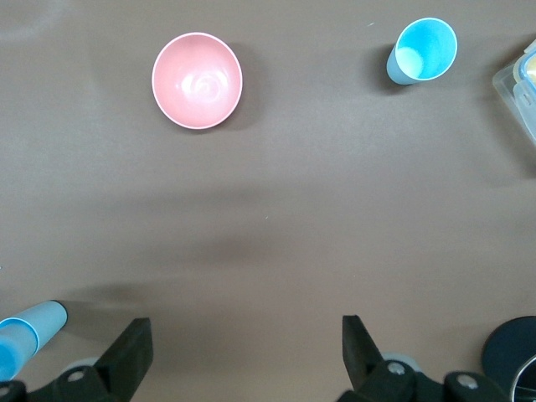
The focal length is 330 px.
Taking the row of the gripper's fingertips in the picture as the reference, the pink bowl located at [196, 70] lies above it.
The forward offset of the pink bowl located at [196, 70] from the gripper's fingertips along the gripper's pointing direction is 35.7 cm.
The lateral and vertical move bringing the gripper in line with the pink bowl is 9.8 cm to the left and 22.1 cm up.
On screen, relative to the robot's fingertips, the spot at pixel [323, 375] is lower.
